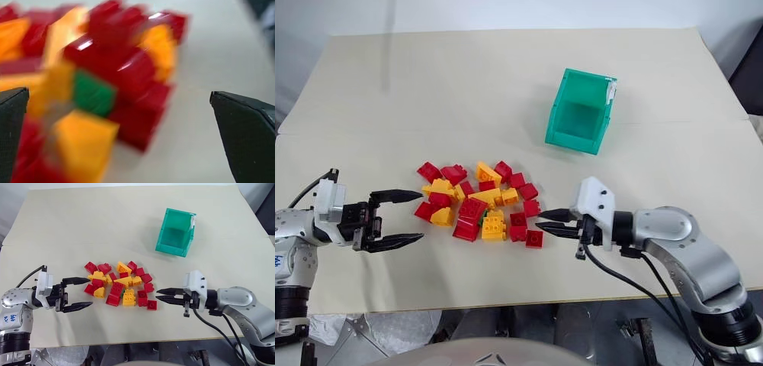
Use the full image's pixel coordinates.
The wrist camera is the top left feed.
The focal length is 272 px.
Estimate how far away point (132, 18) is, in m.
0.166
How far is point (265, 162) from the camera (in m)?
0.073
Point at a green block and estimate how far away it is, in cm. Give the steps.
Position in the image: (94, 94)
Edge pixels: (73, 85), (112, 105)
Apparent size = √((112 - 73)² + (105 - 85)²) = 44 px
Real size ≈ 2.9 cm
Depth = focal length × real size / apparent size = 272 × 2.9 / 44 = 17.9 cm
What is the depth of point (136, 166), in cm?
16.2
